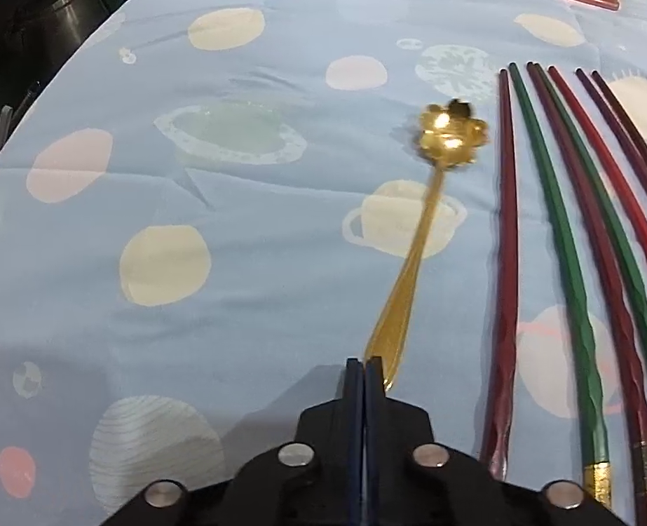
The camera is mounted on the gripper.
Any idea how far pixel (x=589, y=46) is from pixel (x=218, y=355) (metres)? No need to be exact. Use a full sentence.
The real-world distance between pixel (x=589, y=46) and pixel (x=218, y=355) is approximately 0.29 metres.
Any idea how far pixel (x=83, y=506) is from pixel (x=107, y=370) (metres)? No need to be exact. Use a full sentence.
The real-world distance between pixel (x=83, y=506) and pixel (x=107, y=370) is approximately 0.05 metres.
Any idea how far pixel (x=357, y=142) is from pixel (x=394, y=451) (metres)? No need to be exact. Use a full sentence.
The real-world distance between pixel (x=357, y=142) and pixel (x=394, y=451) is approximately 0.13 metres.
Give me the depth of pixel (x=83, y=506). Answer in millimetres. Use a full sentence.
The camera is separated from pixel (x=83, y=506) by 108 millimetres.
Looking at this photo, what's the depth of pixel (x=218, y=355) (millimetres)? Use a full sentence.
From the lens, pixel (x=218, y=355) is about 134 millimetres away.
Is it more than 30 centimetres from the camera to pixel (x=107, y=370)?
no
